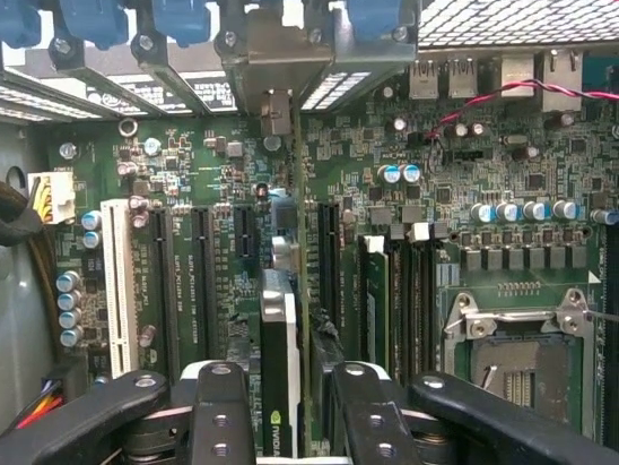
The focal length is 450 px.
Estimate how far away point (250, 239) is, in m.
0.217
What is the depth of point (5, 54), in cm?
10.9
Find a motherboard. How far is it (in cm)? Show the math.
Location: (452, 252)
Edges: (60, 278), (605, 249)
Size in the image = √((605 − 60)² + (278 − 249)²) = 546 px
Real size ≈ 27.1 cm
Depth = focal length × real size / size in the image = 450 × 27.1 / 546 = 22.3 cm
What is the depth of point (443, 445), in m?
0.092
